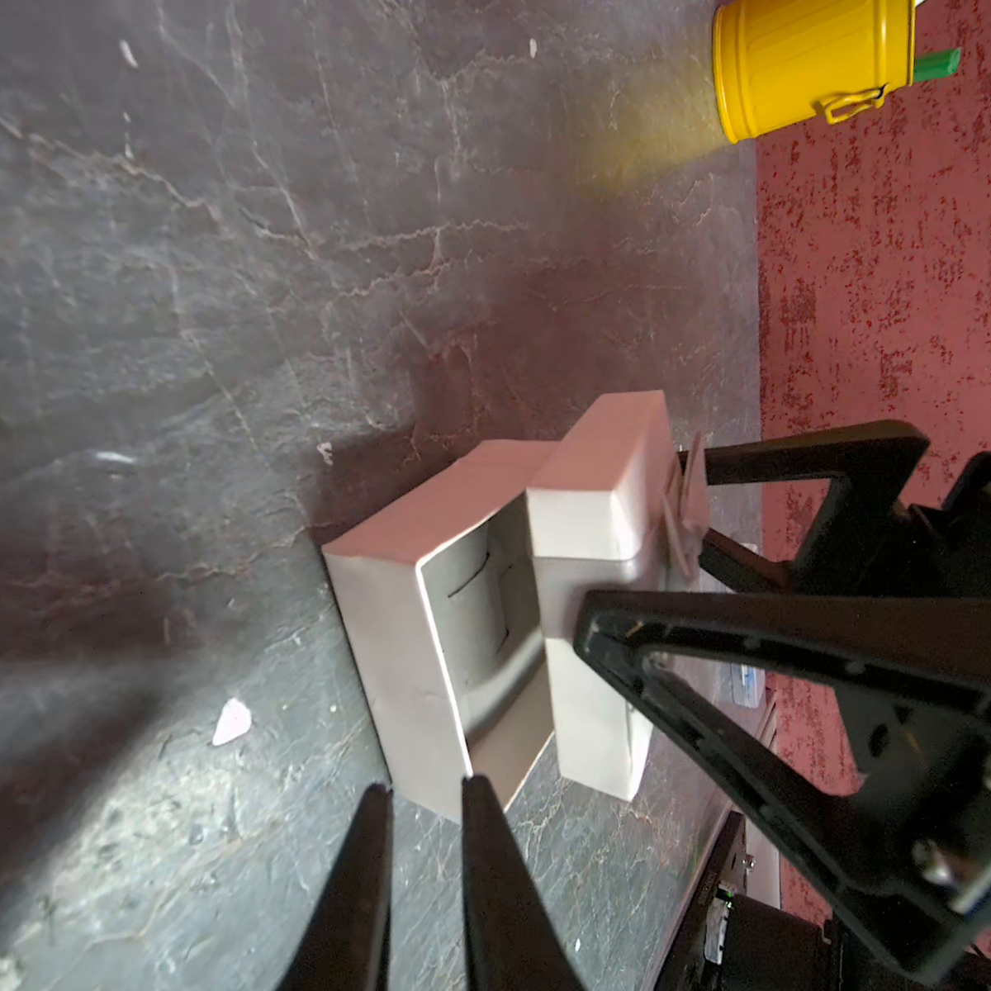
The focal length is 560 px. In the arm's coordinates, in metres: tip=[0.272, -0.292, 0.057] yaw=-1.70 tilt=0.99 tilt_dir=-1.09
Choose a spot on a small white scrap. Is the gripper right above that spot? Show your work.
Small white scrap: pixel (234, 724)
Where the gripper would land: (269, 739)
Offset right in the image ≈ -0.009 m
Offset up in the image ≈ 0.005 m
Image right, in the arm's axes = (cos(yaw), sin(yaw)) = (cos(-1.70), sin(-1.70)) = (-0.129, -0.992)
Image up, in the arm's axes = (-sin(yaw), cos(yaw)) = (0.992, -0.129)
Move = offset right × image right + offset up × image up = -0.009 × (-0.129, -0.992) + 0.005 × (0.992, -0.129) = (0.006, 0.008) m
Target = tip + move = (0.272, -0.292) + (0.006, 0.008) = (0.278, -0.284) m
Length of the move = √(0.006² + 0.008²) = 0.010 m
Lined up (within 0.02 m)? 0.010 < 0.02, so yes
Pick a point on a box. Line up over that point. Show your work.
Box: pixel (432, 634)
Where the gripper would land: (269, 739)
Offset right in the image ≈ 0.016 m
Offset up in the image ≈ 0.022 m
Image right, in the arm's axes = (cos(yaw), sin(yaw)) = (cos(-1.70), sin(-1.70)) = (-0.129, -0.992)
Image up, in the arm's axes = (-sin(yaw), cos(yaw)) = (0.992, -0.129)
Move = offset right × image right + offset up × image up = 0.016 × (-0.129, -0.992) + 0.022 × (0.992, -0.129) = (0.020, -0.019) m
Target = tip + move = (0.272, -0.292) + (0.020, -0.019) = (0.292, -0.311) m
Length of the move = √(0.020² + (-0.019)²) = 0.028 m
Already lined up (within 0.02 m)? 0.028 ≥ 0.02, so no
